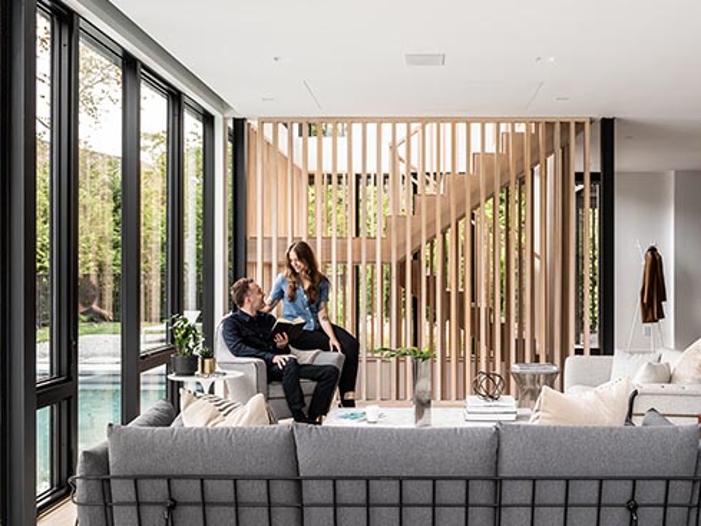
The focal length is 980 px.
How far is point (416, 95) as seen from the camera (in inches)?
306

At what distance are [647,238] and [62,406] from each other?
33.6 feet

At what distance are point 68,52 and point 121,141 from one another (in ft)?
3.28

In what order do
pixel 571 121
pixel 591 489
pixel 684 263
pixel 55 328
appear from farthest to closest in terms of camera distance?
pixel 684 263
pixel 571 121
pixel 55 328
pixel 591 489

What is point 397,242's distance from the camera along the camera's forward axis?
29.3 feet

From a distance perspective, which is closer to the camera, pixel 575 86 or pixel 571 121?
pixel 575 86

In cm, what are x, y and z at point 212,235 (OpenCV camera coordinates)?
(-121, -24, 876)

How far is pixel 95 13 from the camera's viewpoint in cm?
529

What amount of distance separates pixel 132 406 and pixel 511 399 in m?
2.41

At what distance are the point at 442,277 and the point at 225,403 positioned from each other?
516 centimetres

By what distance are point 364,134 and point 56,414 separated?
4.38 metres

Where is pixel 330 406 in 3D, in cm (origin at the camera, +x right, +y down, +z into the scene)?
(-15, 108, 739)

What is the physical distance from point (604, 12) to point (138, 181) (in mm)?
3080

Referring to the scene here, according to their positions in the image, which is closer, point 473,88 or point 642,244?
point 473,88

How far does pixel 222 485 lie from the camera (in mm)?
3304

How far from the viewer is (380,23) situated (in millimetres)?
5527

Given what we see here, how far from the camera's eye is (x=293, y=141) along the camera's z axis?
922cm

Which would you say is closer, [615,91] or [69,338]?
[69,338]

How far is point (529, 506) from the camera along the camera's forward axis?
3239mm

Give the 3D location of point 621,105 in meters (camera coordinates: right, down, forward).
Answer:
(2.27, -1.32, 8.02)

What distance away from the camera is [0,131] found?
4.09 meters

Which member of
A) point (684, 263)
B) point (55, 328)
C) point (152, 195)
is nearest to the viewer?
point (55, 328)

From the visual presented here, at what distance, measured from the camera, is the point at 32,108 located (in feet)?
13.7
